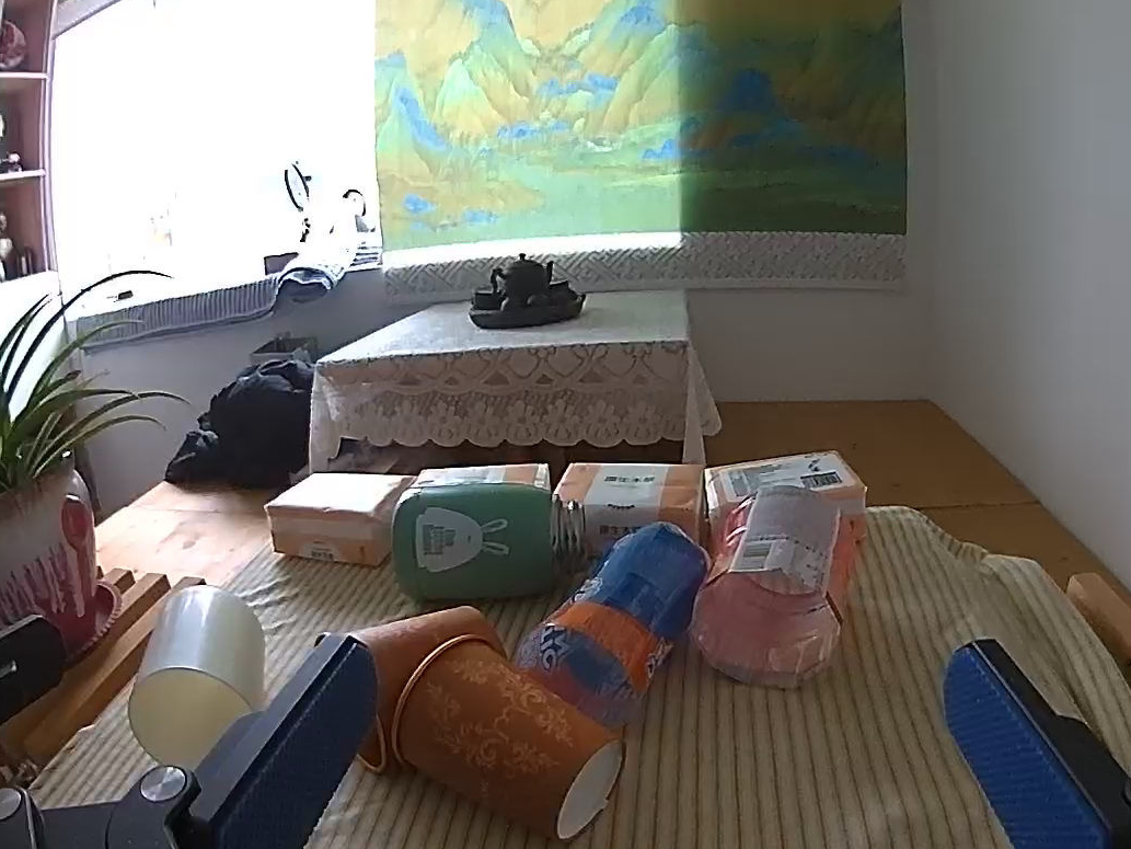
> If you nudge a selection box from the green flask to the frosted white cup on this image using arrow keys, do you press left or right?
left
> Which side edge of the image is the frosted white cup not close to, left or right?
right
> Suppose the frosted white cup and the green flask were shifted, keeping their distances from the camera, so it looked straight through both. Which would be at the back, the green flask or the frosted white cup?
the green flask
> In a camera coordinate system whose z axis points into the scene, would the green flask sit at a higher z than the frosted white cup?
yes
